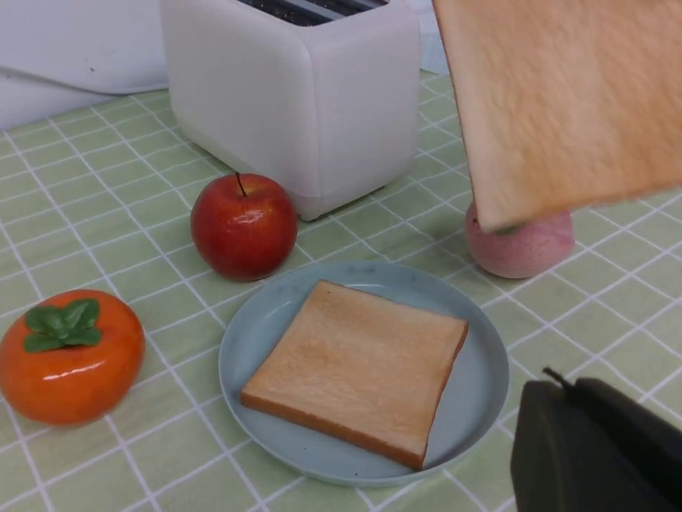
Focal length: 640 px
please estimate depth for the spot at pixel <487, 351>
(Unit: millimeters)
437
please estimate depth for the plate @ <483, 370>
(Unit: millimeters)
430
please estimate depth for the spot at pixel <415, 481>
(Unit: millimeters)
359
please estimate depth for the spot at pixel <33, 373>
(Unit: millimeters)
344
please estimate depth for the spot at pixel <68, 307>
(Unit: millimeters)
376
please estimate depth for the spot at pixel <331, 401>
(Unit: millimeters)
379
